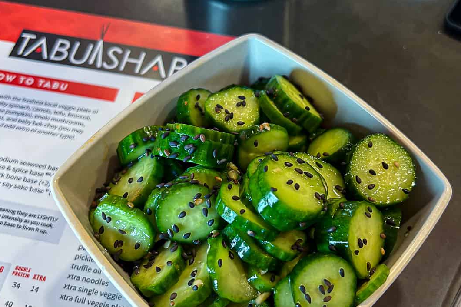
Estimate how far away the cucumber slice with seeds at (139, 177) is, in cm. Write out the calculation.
Edges: (156, 157), (122, 199)
Real size ≈ 2.5 cm
Size in pixels = √((156 - 122)² + (199 - 157)²) = 54 px
Focal length ≈ 550 px
Depth = focal length × real size / size in pixels = 550 × 2.5 / 54 = 25.5 cm
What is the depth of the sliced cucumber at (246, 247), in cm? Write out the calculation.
Edges: (224, 227), (271, 270)
Real size ≈ 2.6 cm
Size in pixels = √((271 - 224)² + (270 - 227)²) = 64 px
Depth = focal length × real size / size in pixels = 550 × 2.6 / 64 = 22.3 cm
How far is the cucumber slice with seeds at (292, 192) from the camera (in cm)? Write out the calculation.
Edges: (247, 191), (327, 191)
Real size ≈ 3.1 cm
Size in pixels = 327 - 247 = 80 px
Depth = focal length × real size / size in pixels = 550 × 3.1 / 80 = 21.3 cm
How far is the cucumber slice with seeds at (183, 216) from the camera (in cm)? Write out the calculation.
Edges: (155, 216), (219, 216)
Real size ≈ 2.7 cm
Size in pixels = 219 - 155 = 64 px
Depth = focal length × real size / size in pixels = 550 × 2.7 / 64 = 23.2 cm
